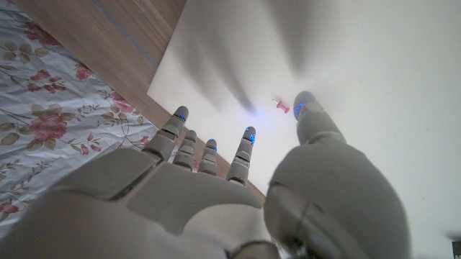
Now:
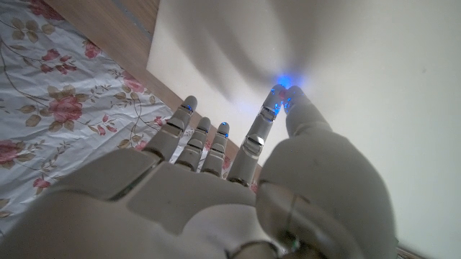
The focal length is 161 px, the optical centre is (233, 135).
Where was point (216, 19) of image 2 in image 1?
[210, 41]
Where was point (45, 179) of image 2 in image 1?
[13, 203]
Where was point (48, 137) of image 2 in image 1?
[24, 157]
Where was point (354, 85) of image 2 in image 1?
[314, 87]
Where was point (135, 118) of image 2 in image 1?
[121, 137]
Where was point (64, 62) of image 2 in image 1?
[53, 83]
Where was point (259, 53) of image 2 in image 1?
[244, 67]
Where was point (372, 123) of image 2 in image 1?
[332, 118]
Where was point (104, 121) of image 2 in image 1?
[88, 140]
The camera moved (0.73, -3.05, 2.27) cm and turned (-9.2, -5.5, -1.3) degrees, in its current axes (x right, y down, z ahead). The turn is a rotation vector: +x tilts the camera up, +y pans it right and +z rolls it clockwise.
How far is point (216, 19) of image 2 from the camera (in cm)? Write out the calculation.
Match in image 1: (210, 41)
Lens distortion: small, but non-square pixels can throw off triangulation
Depth ≈ 13.1 cm
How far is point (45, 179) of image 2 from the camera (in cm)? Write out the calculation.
Match in image 1: (13, 203)
Lens distortion: small, but non-square pixels can throw off triangulation
Depth ≈ 36.2 cm
